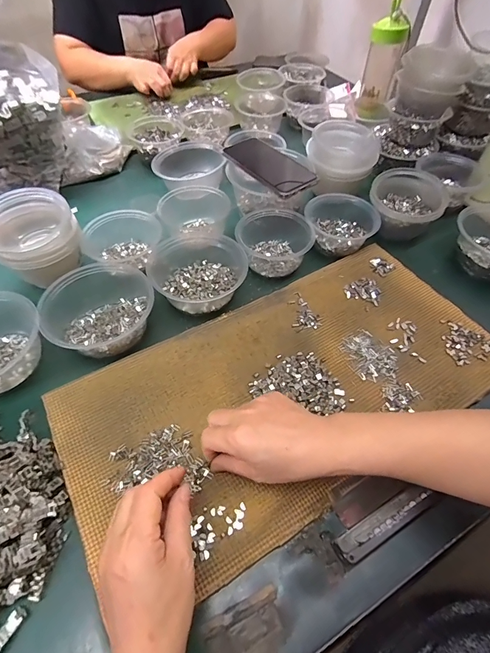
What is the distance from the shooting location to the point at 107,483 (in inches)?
13.79

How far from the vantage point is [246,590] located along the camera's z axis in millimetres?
307

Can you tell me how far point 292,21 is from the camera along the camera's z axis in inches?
46.07

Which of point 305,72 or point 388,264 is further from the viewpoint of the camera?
point 305,72

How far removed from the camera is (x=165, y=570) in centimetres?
24.5

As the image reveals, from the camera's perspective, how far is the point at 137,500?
10.67 inches

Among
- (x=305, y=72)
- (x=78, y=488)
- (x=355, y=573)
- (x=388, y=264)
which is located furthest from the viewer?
(x=305, y=72)

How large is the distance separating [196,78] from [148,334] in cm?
80.6

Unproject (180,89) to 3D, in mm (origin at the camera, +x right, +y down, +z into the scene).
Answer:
(-168, -623, 917)

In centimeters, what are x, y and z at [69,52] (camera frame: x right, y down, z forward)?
(-44.0, -68.7, 87.6)

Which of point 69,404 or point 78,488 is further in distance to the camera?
point 69,404

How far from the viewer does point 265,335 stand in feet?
1.542

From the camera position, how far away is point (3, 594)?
288 mm

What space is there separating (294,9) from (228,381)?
133.3 cm

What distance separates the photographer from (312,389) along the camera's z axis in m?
0.401

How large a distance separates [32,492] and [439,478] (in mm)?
362

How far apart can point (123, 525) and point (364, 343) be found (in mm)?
337

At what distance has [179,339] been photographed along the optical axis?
0.458 m

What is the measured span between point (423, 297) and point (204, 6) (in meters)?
1.024

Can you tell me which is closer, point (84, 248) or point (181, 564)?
point (181, 564)

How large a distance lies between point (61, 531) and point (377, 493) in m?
0.304

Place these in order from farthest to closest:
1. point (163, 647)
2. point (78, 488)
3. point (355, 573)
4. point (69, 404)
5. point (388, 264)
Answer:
point (388, 264)
point (69, 404)
point (78, 488)
point (355, 573)
point (163, 647)

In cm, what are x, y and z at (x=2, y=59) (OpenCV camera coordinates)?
(-41.0, -45.1, 59.1)
